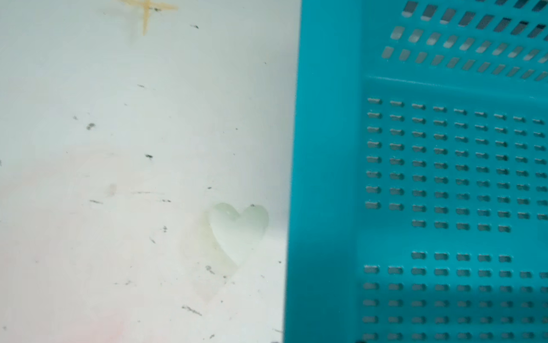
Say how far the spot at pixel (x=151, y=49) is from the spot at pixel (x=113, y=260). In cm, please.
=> 11.4
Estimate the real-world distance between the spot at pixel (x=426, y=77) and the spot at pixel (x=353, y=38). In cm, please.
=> 13.6
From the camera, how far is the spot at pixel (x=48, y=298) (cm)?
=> 15.8
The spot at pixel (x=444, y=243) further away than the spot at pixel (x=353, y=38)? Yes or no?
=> Yes
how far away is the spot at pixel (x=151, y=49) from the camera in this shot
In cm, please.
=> 18.3
